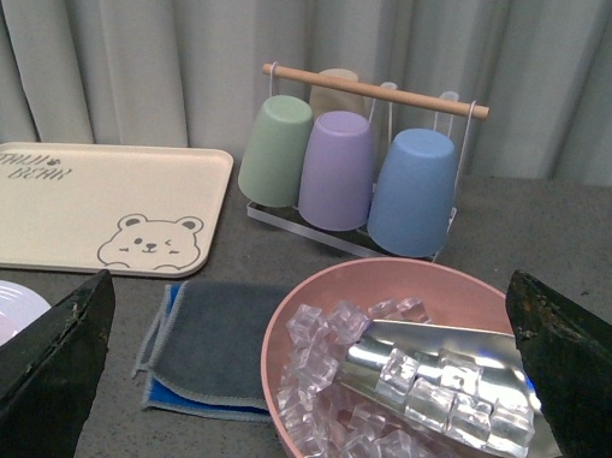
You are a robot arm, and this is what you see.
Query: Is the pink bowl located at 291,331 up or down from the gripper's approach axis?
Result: down
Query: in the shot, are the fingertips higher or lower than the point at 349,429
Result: higher
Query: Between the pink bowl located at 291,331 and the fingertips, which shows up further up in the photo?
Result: the fingertips
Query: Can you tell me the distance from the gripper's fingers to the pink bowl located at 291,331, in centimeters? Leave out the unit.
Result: 26.4
